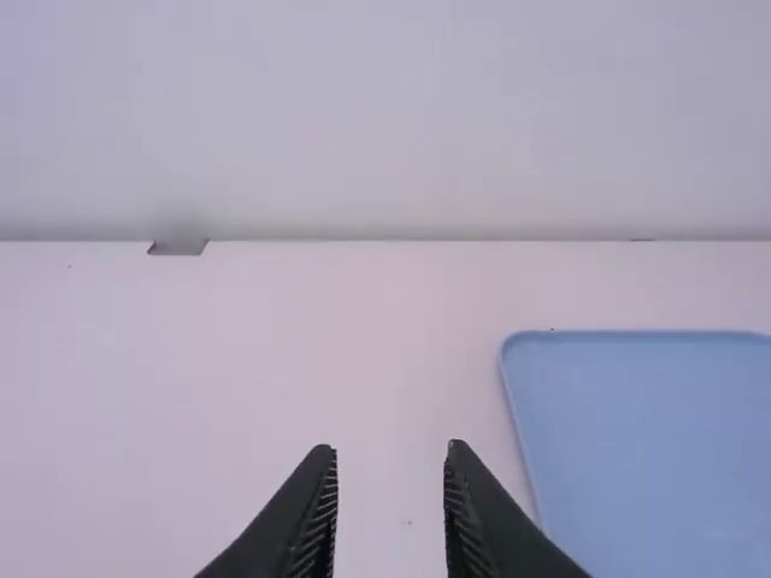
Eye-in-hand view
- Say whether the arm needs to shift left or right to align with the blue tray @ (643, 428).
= right
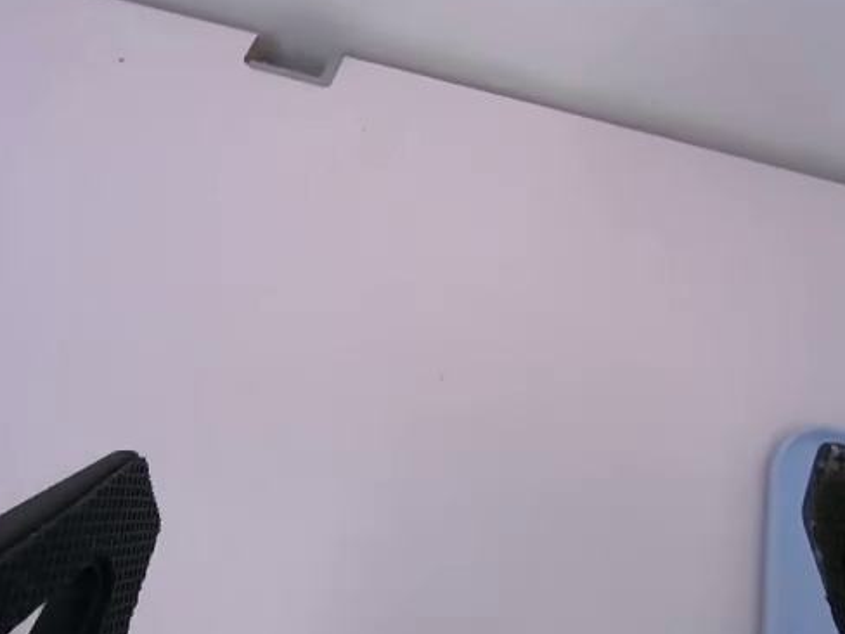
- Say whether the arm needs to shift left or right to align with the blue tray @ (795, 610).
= right
